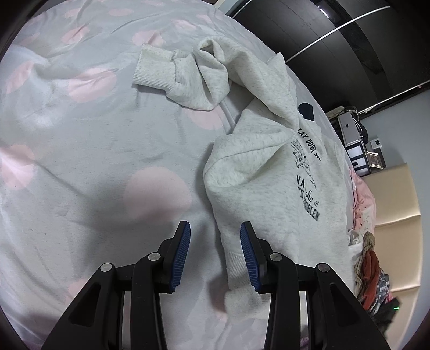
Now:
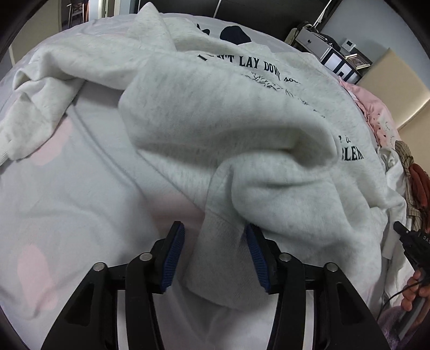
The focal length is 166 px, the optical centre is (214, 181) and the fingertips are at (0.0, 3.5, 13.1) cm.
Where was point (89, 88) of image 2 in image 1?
[235, 95]
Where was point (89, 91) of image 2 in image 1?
[235, 97]
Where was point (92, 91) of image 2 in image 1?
[238, 99]
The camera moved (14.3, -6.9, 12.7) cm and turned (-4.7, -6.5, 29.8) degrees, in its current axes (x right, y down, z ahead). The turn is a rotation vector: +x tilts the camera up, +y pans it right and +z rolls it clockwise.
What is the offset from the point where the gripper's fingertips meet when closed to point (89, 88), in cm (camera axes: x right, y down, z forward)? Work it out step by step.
In image 1: (235, 95)
Lens distortion: too large to triangulate
Estimated depth ≈ 13.8 cm
Right of the camera ≈ -15.7 cm
Down from the camera ≈ -11.8 cm
Offset = (right, down, depth) - fingertips = (-15.7, -11.8, 13.8) - (0.0, 3.5, 13.1) = (-15.7, -15.3, 0.7) cm
Between the fingers? no
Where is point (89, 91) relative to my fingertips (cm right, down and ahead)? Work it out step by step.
In image 1: (235, 97)
Lens distortion: too large to triangulate
Estimated depth ≈ 13.6 cm
Right of the camera ≈ -15.3 cm
Down from the camera ≈ -11.0 cm
Offset = (right, down, depth) - fingertips = (-15.3, -11.0, 13.6) - (0.0, 3.5, 13.1) = (-15.3, -14.5, 0.5) cm
Between the fingers? no
